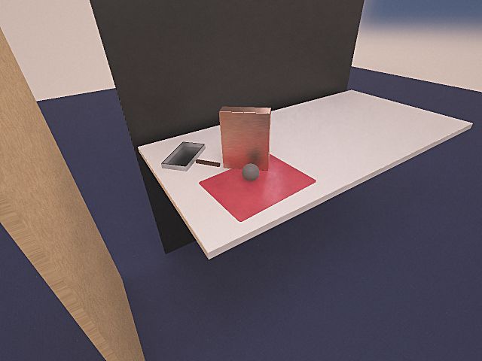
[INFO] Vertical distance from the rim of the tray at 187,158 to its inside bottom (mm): 17
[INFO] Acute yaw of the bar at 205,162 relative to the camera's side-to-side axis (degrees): 20
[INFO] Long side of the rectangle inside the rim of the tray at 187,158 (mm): 169
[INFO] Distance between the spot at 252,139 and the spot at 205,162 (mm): 208
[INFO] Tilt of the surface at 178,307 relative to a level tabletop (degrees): 0
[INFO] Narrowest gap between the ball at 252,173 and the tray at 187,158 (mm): 203
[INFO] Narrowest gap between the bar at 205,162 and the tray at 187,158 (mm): 8
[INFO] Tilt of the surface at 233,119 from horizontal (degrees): 90
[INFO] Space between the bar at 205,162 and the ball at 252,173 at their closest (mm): 114
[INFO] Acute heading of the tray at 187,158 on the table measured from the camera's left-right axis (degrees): 74
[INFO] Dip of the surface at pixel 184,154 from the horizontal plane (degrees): 0
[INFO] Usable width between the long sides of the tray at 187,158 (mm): 91
